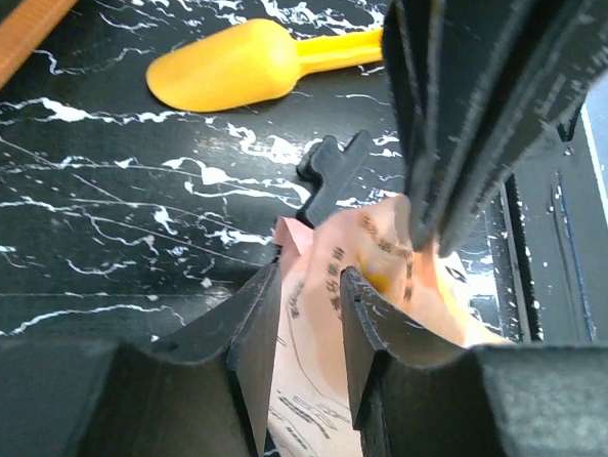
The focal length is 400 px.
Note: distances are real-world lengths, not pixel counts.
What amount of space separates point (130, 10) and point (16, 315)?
23.8cm

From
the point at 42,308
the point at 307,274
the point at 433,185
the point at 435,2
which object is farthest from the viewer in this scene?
the point at 42,308

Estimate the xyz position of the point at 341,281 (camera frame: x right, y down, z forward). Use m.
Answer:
(0.013, 0.019, 0.141)

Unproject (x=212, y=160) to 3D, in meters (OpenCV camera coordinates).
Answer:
(-0.070, -0.052, 0.306)

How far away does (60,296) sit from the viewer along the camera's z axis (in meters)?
0.254

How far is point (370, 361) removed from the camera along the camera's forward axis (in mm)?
87

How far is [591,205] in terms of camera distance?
1.381ft

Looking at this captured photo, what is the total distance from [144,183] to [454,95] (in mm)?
244

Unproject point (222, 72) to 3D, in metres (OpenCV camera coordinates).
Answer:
(-0.061, -0.117, 0.299)

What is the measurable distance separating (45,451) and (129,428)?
0.045ft

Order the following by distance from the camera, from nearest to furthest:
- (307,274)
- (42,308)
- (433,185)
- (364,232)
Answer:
(433,185)
(364,232)
(307,274)
(42,308)

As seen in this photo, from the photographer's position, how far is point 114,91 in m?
0.295

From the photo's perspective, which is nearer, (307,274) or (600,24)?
(600,24)

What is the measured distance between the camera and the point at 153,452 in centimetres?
5.0

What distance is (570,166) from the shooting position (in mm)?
425

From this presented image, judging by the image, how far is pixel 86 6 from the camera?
0.303 m

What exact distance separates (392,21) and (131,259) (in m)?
0.226

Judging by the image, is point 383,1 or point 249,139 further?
point 383,1

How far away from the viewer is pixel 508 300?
0.372 meters

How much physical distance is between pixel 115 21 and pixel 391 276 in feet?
1.002

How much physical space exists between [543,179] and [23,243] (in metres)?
0.460

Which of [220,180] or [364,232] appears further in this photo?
[220,180]

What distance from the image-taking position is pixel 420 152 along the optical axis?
109mm
